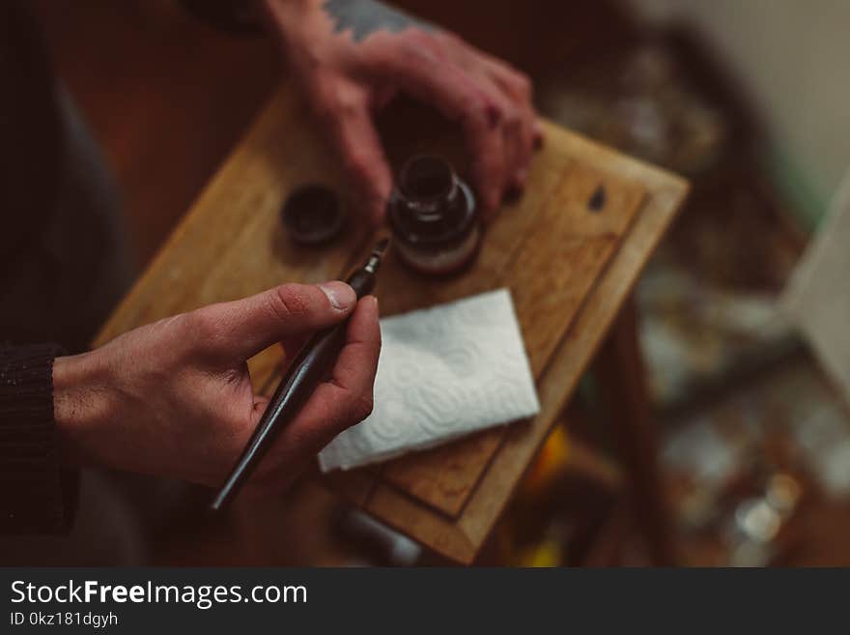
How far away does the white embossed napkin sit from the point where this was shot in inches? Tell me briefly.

Its depth is about 26.4 in.

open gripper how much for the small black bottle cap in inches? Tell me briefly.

Roughly 1.4 in.

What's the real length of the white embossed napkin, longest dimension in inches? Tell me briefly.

around 5.1 in

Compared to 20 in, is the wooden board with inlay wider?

nope

